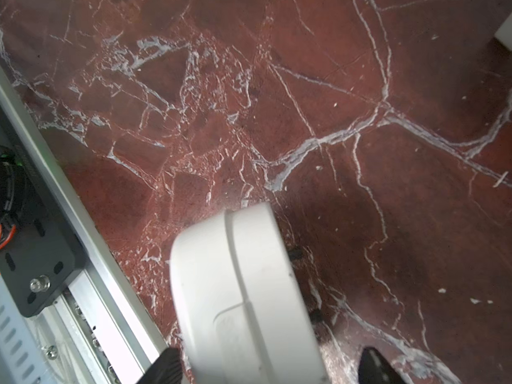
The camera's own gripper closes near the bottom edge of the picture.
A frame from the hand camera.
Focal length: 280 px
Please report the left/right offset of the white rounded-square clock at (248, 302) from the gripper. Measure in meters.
left by 0.006

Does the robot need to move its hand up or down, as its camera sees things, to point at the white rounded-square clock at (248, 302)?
up

